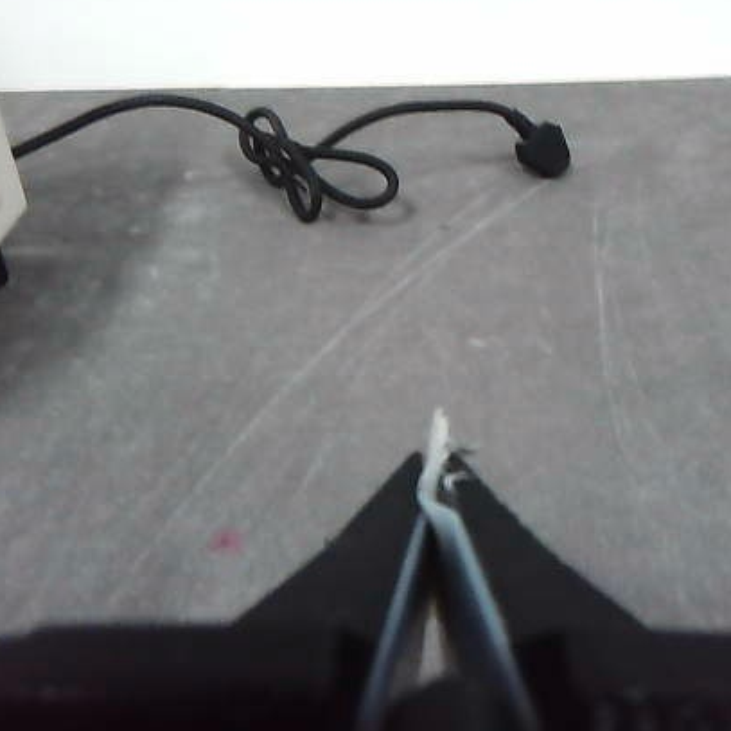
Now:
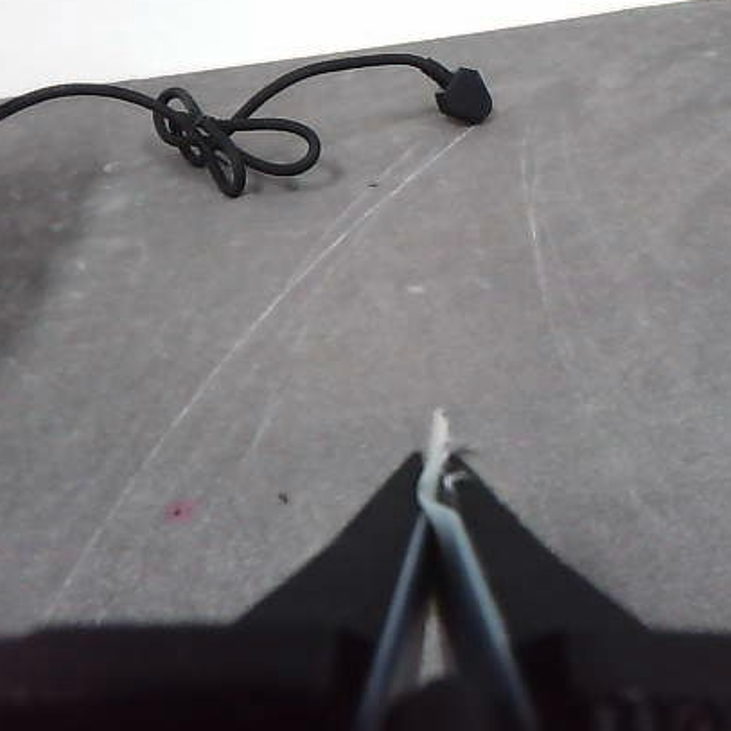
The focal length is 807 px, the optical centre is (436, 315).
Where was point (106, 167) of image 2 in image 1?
[187, 175]
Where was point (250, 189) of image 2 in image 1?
[324, 217]
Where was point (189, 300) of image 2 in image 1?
[255, 324]
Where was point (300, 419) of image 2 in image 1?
[352, 463]
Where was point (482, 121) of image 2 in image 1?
[558, 175]
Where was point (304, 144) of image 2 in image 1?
[382, 180]
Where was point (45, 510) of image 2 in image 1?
[98, 522]
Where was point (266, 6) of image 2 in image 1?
[358, 34]
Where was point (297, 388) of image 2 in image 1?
[352, 430]
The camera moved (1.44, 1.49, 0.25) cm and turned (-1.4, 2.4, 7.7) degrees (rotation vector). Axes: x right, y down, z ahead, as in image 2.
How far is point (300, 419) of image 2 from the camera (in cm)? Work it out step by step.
Same point in image 1: (352, 463)
Lens distortion: small
Without the rotation = (352, 463) rotated by (1.4, -2.4, -7.7) degrees = (338, 456)
Shift in x = 338 − 300 = 38 px
Pixels from centre = 338 − 436 = -98 px
Depth = (focal length × move right − pixels from centre × move ahead) ÷ shift = (807 × 1.44 − (-98) × 0.25) ÷ 38 = (1162.08 − (-24.5)) ÷ 38 = 1186.58 ÷ 38 = 31.2 cm
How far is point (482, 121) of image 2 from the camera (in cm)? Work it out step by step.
Same point in image 1: (558, 175)
Lens distortion: small
Without the rotation = (558, 175) rotated by (1.4, -2.4, -7.7) degrees = (503, 143)
Shift in y = 143 − 121 = 22 px
Pixels from centre = 143 − 315 = -172 px
Depth = (focal length × move down − pixels from centre × move ahead) ÷ shift = (807 × 1.49 − (-172) × 0.25) ÷ 22 = (1202.43 − (-43)) ÷ 22 = 1245.43 ÷ 22 = 56.6 cm
